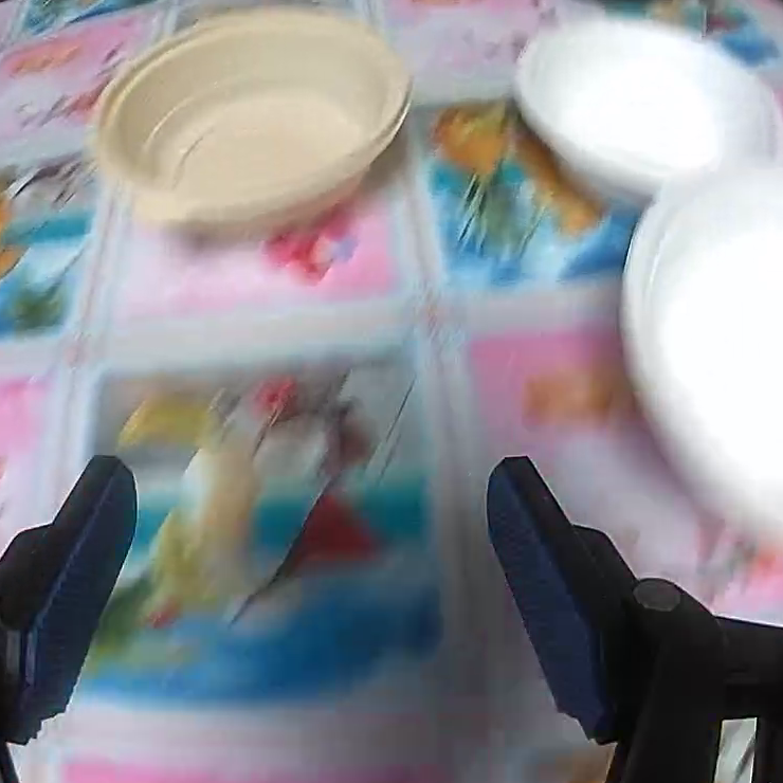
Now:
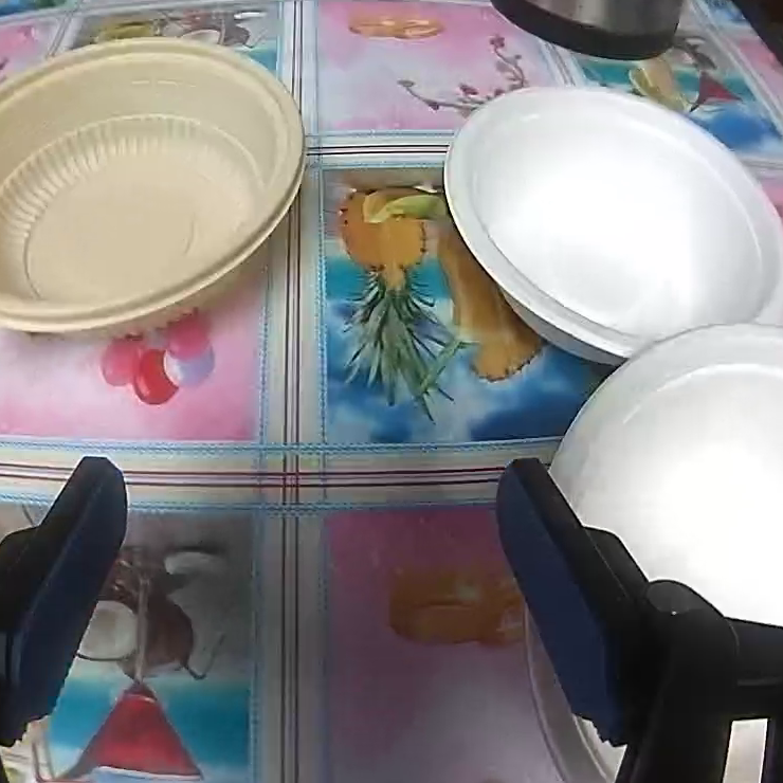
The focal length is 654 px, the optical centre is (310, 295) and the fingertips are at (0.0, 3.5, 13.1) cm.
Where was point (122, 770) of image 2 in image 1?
[323, 558]
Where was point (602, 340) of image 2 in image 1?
[652, 190]
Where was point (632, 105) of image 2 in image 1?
[651, 30]
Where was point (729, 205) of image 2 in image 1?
[737, 94]
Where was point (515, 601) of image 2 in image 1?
[621, 386]
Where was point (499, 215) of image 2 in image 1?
[562, 110]
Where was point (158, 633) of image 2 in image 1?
[341, 446]
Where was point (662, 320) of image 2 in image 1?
[694, 174]
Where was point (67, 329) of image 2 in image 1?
[234, 226]
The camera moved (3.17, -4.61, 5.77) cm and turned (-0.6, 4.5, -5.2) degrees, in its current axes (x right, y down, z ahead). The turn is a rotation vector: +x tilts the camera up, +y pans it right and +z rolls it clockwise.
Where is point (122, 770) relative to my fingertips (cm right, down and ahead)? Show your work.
Match in image 1: (323, 558)
Lens distortion: too large to triangulate
Estimated depth ≈ 13.7 cm
Right of the camera ≈ -5.1 cm
Down from the camera ≈ 12.9 cm
From the fingertips = (right, down, depth) − fingertips = (-5.1, 12.9, 13.7) − (0.0, 3.5, 13.1) = (-5.1, 9.4, 0.6) cm
If I closed now, would that point be between the fingertips? no
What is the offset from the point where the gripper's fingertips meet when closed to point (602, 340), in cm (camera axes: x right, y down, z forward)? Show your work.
Match in image 1: (652, 190)
Lens distortion: too large to triangulate
Estimated depth ≈ 16.6 cm
Right of the camera ≈ 8.0 cm
Down from the camera ≈ 1.2 cm
From the fingertips = (right, down, depth) − fingertips = (8.0, 1.2, 16.6) − (0.0, 3.5, 13.1) = (8.0, -2.3, 3.5) cm
If I closed now, would that point be between the fingertips? no
